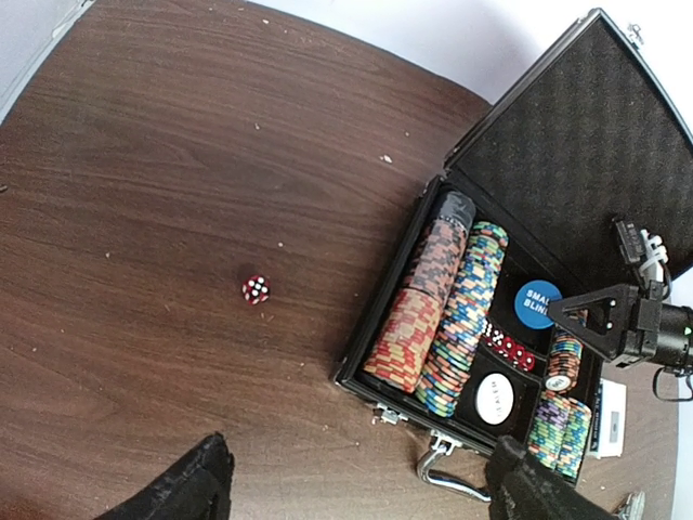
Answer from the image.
the white round button located at [495, 398] side relative to gripper (left/right):
right
the white round button located at [495, 398] depth estimate (centimeters):
30.6
